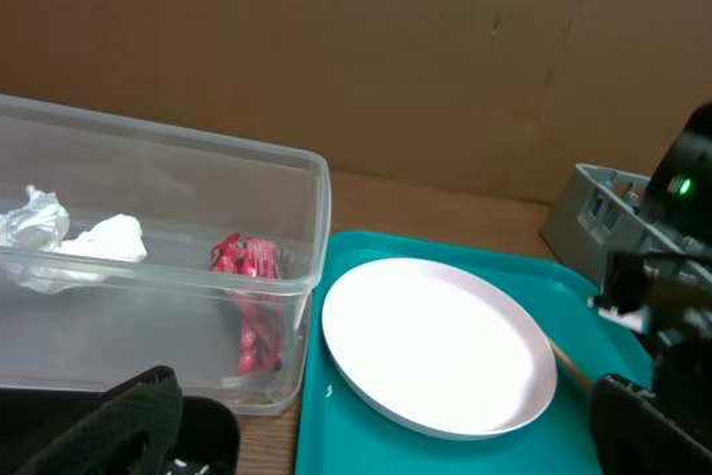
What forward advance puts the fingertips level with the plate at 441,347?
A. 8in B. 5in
A. 8in
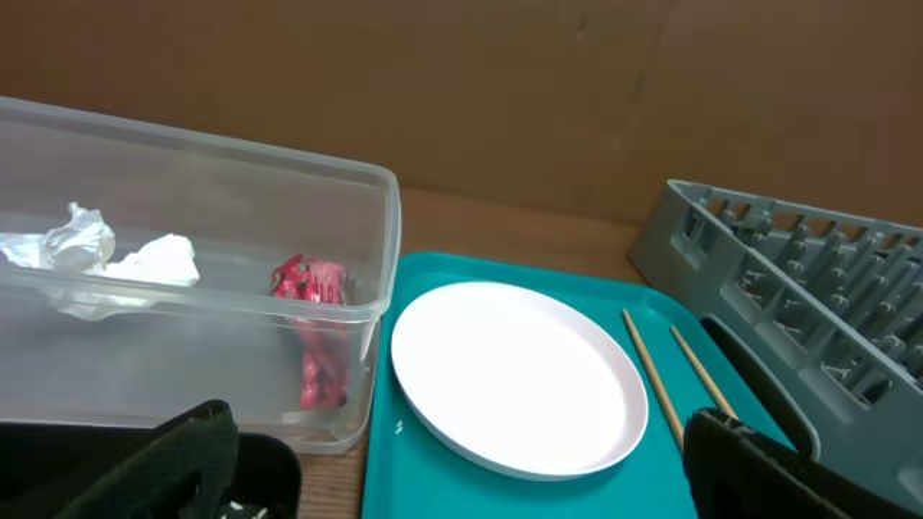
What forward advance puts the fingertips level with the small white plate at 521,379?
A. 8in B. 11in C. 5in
A. 8in
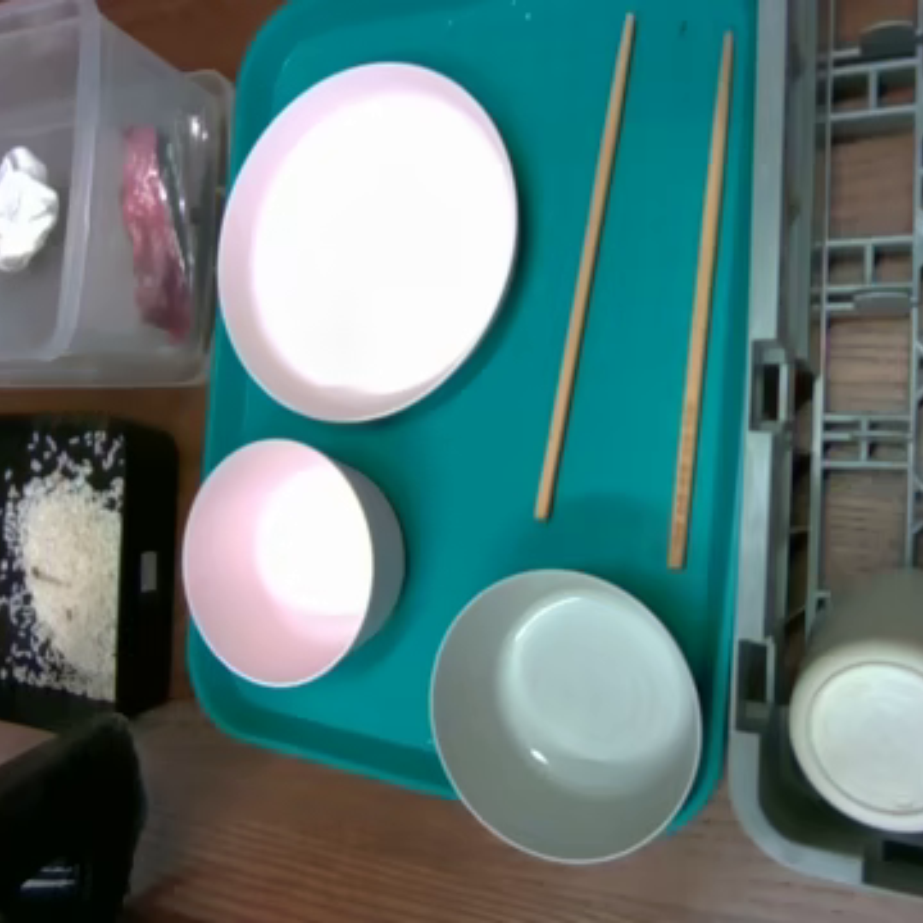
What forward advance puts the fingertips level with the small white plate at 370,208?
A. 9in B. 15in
B. 15in
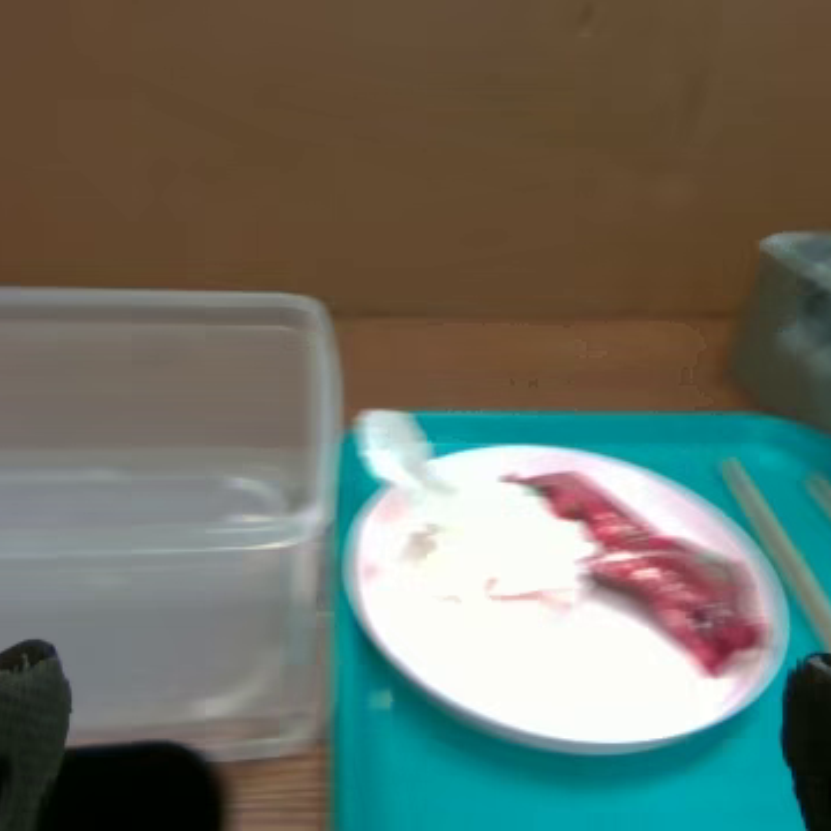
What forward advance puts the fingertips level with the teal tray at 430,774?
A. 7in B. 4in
B. 4in
